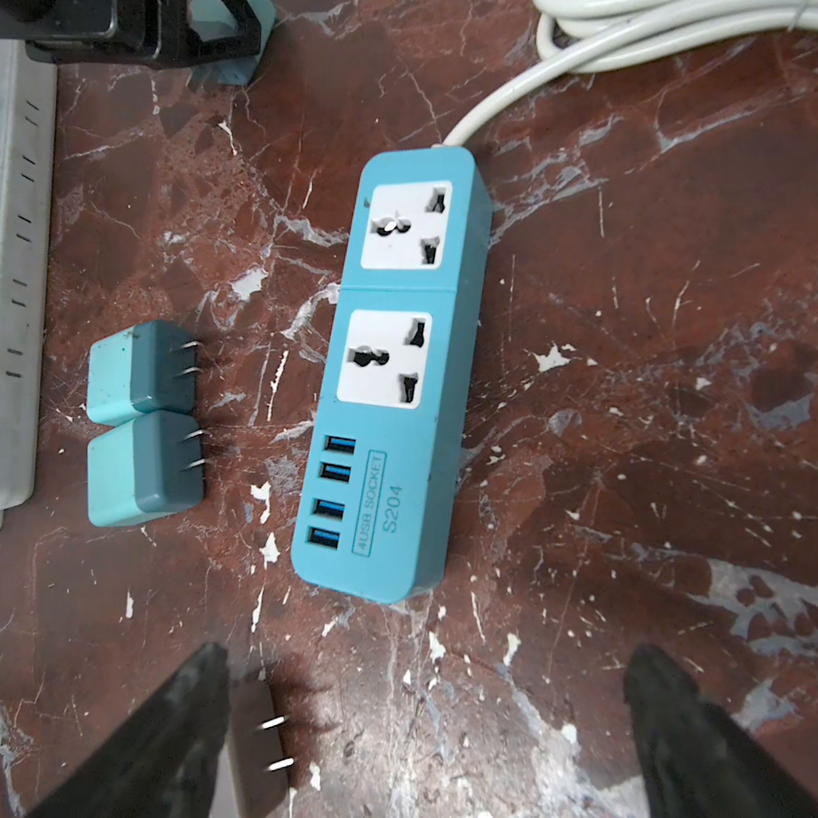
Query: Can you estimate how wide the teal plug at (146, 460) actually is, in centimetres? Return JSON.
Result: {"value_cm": 5.3}
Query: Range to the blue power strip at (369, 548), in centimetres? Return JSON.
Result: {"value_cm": 16.9}
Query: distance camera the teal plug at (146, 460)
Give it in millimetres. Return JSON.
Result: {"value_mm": 217}
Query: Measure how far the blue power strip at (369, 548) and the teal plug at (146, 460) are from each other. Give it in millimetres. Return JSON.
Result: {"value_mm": 116}
